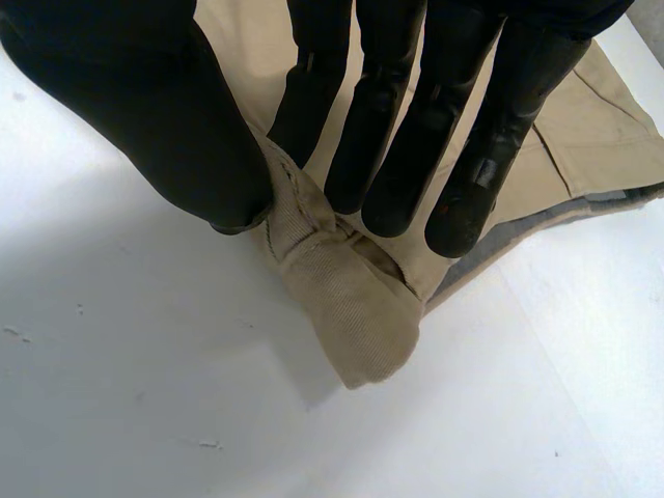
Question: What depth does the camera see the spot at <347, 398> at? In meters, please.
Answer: 0.153

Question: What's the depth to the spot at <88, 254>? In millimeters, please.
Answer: 131

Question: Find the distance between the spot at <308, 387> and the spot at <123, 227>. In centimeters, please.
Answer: 8.5

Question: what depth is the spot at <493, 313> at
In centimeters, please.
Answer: 20.6

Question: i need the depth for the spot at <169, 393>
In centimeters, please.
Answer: 12.8

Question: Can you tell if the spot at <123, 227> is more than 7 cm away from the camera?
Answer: yep

